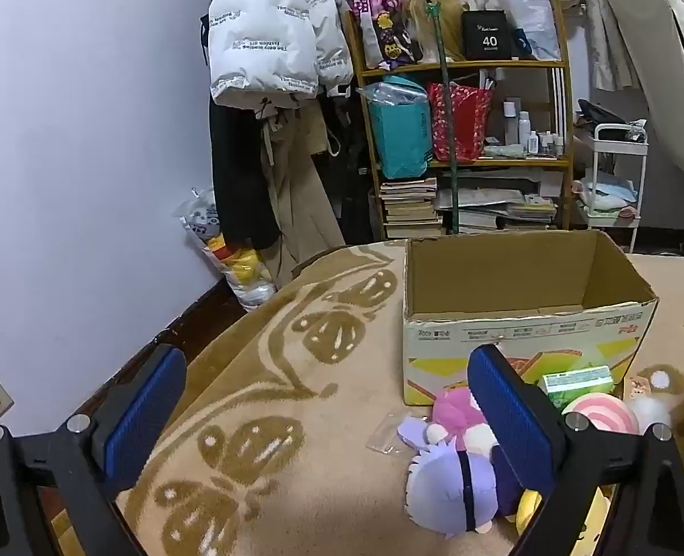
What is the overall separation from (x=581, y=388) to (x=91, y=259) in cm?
111.4

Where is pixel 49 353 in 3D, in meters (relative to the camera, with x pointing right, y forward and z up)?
(-0.814, 0.713, -0.236)

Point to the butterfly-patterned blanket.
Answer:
[286, 446]

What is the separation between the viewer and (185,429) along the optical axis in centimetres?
35.0

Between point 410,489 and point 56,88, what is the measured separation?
114.2 centimetres

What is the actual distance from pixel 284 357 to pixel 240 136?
0.779 metres

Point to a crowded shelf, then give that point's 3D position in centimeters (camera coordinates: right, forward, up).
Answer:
(463, 117), at (38.3, 95.4, 48.8)

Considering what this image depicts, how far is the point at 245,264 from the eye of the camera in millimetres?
1159

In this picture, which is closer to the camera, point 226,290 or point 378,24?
point 378,24

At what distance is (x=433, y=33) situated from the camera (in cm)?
87.0

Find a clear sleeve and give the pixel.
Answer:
(387,434)

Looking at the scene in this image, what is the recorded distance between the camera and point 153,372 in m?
0.082

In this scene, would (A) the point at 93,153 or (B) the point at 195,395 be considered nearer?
(B) the point at 195,395

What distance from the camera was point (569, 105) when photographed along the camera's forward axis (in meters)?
0.804

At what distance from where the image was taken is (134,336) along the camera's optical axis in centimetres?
100.3

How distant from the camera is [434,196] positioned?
3.674 ft

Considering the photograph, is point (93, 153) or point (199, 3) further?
point (199, 3)

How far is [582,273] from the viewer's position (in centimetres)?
36.0

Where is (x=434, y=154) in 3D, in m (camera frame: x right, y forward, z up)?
(0.305, 1.059, 0.395)

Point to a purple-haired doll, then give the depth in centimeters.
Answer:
(452, 485), 20.4 centimeters

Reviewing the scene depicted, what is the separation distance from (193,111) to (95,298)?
72.8cm

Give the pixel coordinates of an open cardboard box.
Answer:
[526,315]

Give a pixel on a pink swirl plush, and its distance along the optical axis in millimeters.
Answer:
(602, 415), 209 millimeters
